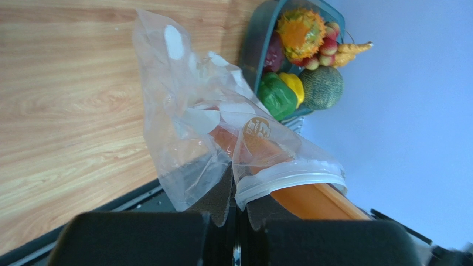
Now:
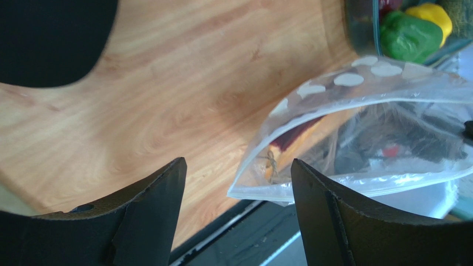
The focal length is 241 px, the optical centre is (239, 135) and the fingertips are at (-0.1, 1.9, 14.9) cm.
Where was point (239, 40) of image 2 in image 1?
[135, 42]
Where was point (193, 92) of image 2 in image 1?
[57, 79]
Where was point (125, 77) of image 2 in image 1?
out of view
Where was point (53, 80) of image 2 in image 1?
out of view
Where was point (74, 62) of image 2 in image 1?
out of view
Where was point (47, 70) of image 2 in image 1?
out of view
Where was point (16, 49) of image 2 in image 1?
out of view
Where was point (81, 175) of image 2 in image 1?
out of view
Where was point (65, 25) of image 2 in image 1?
out of view
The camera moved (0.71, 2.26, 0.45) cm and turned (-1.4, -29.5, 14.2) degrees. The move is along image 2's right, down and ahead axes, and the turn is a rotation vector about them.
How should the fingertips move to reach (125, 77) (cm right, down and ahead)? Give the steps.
Match in image 1: out of view, so can't triangulate
Depth by eye ≈ 28.3 cm
Right of the camera ≈ -13.6 cm
Down from the camera ≈ -6.8 cm
Offset = (right, down, depth) − fingertips = (-13.6, -6.8, 28.3) − (-0.1, 1.9, 14.9) = (-13.5, -8.7, 13.4) cm
Between the fingers? no
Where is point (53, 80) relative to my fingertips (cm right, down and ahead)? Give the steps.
Match in image 1: out of view, so can't triangulate
Depth by eye ≈ 24.4 cm
Right of the camera ≈ -19.1 cm
Down from the camera ≈ -5.6 cm
Offset = (right, down, depth) − fingertips = (-19.1, -5.6, 24.4) − (-0.1, 1.9, 14.9) = (-19.0, -7.5, 9.5) cm
Between the fingers? no
